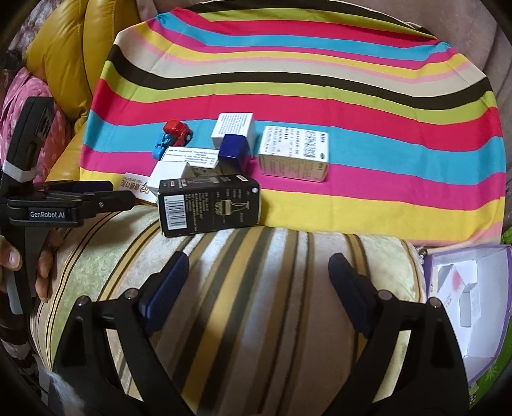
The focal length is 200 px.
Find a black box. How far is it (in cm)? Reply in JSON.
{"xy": [192, 205], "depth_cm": 14.1}
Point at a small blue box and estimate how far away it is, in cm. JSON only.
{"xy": [233, 152], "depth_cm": 17.3}
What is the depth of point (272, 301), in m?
0.102
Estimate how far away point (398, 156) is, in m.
0.209
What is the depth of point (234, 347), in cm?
8.1
